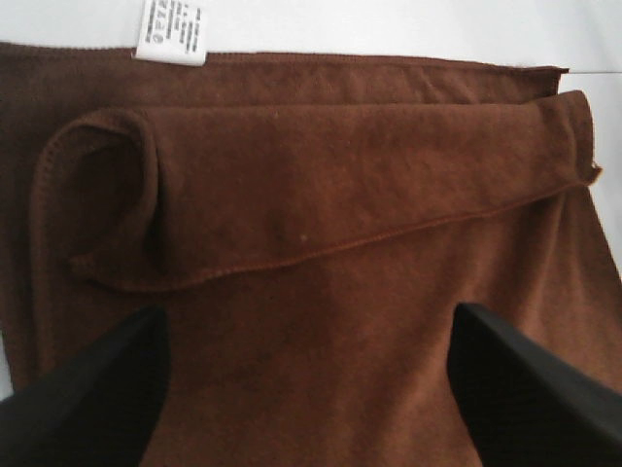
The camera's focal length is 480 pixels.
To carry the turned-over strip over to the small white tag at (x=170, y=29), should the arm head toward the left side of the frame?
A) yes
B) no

A

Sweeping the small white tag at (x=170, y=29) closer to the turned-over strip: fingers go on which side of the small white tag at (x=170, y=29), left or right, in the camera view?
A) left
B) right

A

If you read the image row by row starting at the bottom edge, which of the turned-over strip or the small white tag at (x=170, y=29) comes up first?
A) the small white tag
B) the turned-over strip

B

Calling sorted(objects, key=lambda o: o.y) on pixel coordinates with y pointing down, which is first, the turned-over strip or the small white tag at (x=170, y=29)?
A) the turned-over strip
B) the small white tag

B

